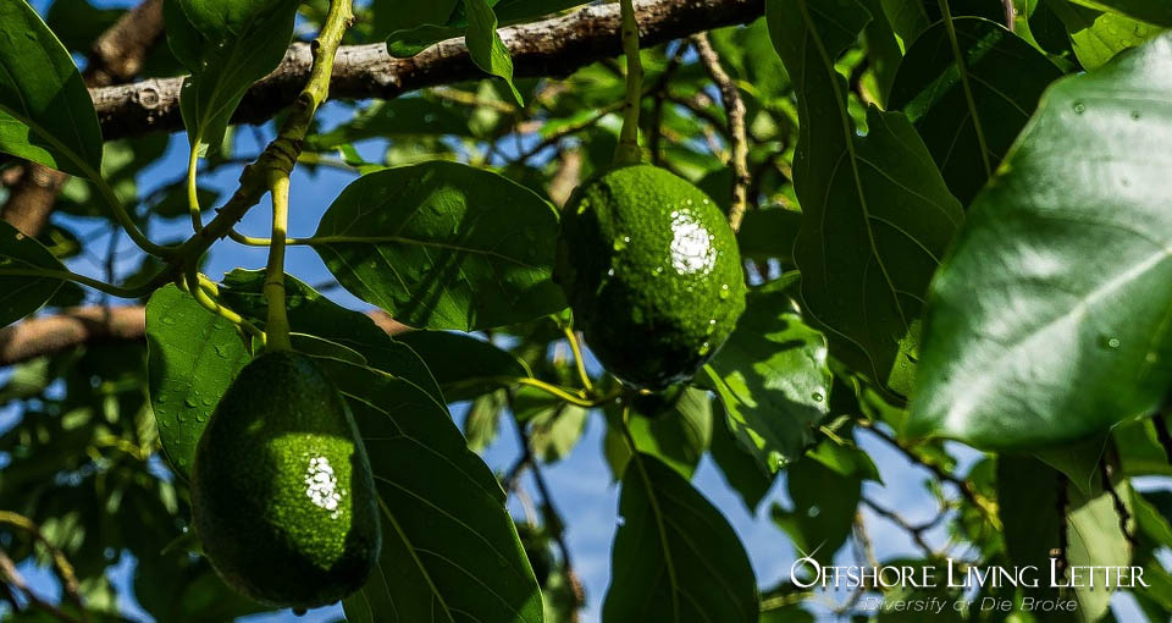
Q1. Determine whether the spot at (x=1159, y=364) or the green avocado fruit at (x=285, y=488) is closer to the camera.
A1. the spot at (x=1159, y=364)

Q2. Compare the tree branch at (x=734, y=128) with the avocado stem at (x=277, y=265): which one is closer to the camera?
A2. the avocado stem

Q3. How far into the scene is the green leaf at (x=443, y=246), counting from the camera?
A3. 81.1 centimetres

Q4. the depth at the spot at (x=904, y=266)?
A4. 77.5 centimetres

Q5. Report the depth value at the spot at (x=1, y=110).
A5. 77.7 centimetres

